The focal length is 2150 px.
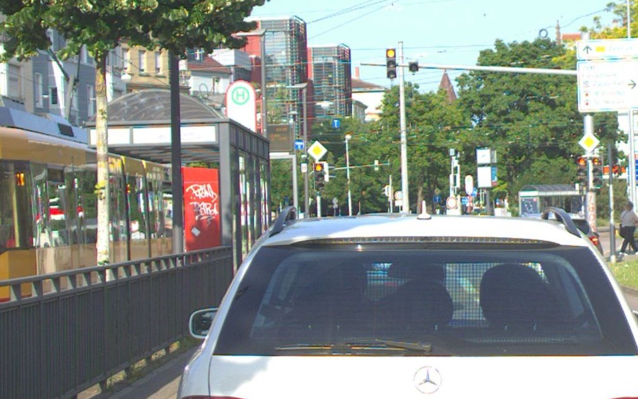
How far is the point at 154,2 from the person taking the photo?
1933 centimetres

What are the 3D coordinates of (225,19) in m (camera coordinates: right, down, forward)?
(-0.85, -1.65, 19.89)

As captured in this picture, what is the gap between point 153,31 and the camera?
64.9 ft

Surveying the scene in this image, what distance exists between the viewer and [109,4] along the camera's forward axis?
63.6 ft

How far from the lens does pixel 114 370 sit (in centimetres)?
1602

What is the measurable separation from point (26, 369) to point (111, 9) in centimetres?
719

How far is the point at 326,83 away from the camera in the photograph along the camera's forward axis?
53.4 metres

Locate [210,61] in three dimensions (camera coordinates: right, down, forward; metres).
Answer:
(-1.05, -1.32, 20.91)

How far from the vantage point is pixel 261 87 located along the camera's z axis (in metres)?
38.1

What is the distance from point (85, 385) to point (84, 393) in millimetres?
67

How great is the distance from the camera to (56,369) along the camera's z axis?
44.5ft

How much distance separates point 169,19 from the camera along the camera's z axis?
1968 centimetres

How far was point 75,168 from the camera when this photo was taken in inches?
1365

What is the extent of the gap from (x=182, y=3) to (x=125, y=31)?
58 cm

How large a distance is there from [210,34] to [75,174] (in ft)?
48.9

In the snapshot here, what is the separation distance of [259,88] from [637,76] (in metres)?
22.1

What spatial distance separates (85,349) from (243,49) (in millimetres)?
6471

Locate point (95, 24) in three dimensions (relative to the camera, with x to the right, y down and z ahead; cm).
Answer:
(-202, -158, 1968)
